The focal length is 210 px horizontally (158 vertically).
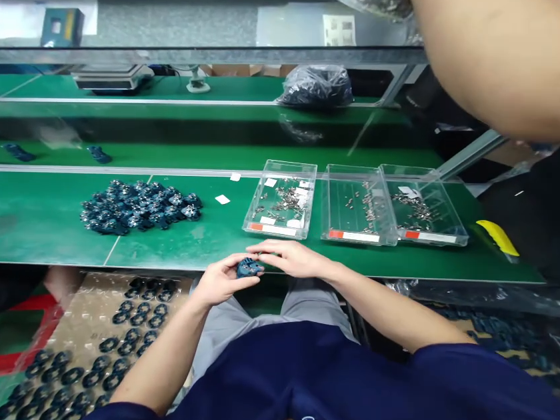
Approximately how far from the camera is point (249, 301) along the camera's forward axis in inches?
40.95

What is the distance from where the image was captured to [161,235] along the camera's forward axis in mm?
514

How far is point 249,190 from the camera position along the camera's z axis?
655mm

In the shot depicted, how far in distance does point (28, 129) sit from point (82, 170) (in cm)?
148.0

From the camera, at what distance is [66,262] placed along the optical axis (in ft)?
1.41

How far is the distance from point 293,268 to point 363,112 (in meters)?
1.14

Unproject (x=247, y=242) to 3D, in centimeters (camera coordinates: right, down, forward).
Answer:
(-8.6, 11.2, 52.5)

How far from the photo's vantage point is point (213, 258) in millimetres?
484

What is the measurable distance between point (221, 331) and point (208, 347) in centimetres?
5.3

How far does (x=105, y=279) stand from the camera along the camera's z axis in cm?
72.8

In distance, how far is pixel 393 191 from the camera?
28.41 inches

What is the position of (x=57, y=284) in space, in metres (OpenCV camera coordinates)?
(-0.917, 0.408, 0.712)

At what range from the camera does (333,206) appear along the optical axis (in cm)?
65.0

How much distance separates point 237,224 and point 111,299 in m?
0.67

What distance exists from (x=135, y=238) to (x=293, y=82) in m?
1.03

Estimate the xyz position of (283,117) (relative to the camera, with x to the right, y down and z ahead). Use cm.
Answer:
(1.1, -62.0, 111.3)

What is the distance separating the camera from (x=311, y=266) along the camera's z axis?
33.7 cm
